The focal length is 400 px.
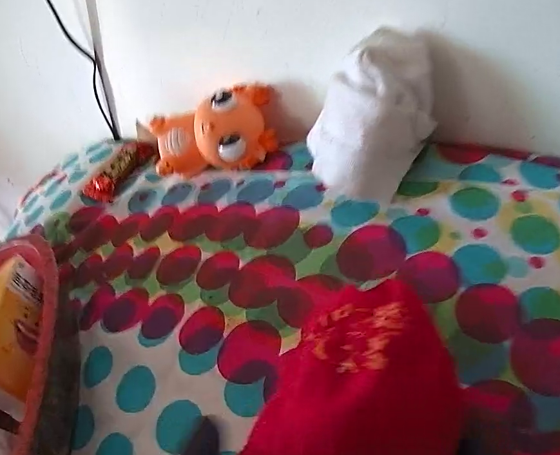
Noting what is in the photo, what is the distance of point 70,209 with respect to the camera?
1.018 ft

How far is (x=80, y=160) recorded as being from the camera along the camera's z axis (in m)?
0.367

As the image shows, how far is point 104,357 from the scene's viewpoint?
0.629 ft

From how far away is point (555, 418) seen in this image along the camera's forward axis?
0.315ft

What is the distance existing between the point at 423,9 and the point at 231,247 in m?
0.159

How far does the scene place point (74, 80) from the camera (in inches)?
13.11

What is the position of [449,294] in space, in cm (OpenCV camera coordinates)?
(6.7, 2.5, 14.6)

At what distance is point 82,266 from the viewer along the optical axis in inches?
10.42

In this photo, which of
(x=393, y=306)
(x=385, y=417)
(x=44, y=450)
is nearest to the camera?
(x=385, y=417)

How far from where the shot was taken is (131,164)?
33.4cm

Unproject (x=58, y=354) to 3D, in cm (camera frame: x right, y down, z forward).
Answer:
(-11.6, 5.7, 17.4)

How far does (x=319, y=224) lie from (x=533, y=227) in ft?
0.343

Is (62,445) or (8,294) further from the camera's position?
(8,294)

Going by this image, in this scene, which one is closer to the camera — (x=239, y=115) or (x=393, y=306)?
(x=393, y=306)

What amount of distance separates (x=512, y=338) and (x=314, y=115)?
0.178 metres

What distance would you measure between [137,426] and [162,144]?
0.598 feet

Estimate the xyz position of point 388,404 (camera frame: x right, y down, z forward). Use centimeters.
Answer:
(2.4, 4.0, 8.1)

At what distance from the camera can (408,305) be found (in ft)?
0.342

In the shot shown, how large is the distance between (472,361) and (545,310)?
0.038 metres

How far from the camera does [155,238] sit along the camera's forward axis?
25.1cm

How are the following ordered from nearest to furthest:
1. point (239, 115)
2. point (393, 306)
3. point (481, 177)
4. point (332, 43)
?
1. point (393, 306)
2. point (481, 177)
3. point (332, 43)
4. point (239, 115)

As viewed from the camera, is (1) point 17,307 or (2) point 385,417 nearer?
(2) point 385,417

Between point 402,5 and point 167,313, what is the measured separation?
195mm
